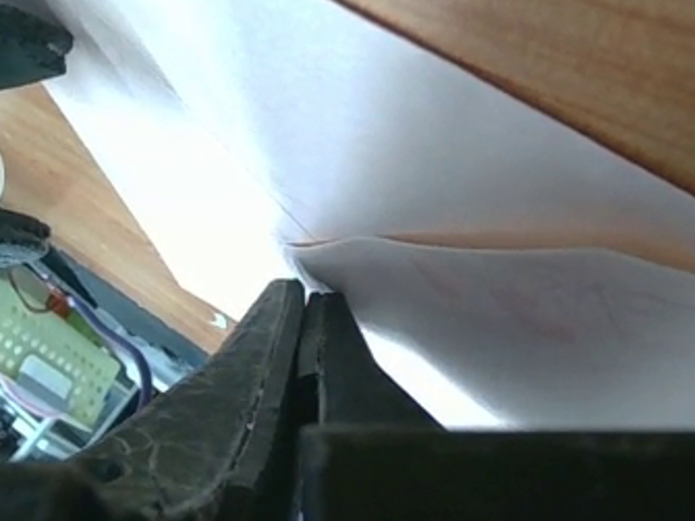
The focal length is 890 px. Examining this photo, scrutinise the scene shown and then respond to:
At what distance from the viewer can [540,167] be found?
69mm

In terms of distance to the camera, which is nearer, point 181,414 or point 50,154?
point 181,414

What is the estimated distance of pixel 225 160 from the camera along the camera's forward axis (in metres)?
0.120

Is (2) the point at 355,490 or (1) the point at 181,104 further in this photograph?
(1) the point at 181,104

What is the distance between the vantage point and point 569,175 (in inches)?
2.66

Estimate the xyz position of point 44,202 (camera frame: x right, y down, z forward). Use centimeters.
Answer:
(-10.4, -2.0, 30.6)

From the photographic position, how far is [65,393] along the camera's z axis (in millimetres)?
971

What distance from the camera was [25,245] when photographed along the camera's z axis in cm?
11.3

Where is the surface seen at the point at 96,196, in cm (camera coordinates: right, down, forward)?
(-6.4, -1.7, 22.5)

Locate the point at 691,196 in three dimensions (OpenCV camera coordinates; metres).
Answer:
(0.023, -0.004, 0.060)

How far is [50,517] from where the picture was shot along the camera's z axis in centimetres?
3.5

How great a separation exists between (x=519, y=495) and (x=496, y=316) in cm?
6.8

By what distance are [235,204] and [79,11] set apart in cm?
3.8

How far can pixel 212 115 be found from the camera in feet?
0.354

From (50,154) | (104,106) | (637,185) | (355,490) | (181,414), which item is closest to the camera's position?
(355,490)

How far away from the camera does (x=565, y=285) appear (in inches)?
3.30

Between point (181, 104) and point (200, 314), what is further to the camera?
point (200, 314)

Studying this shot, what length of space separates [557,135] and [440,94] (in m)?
0.010

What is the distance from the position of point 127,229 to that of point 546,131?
191mm

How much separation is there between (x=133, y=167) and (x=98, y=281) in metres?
0.307

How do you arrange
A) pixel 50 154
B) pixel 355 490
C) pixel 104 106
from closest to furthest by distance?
pixel 355 490, pixel 104 106, pixel 50 154

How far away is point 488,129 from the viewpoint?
6.9 centimetres

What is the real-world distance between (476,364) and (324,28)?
61 mm
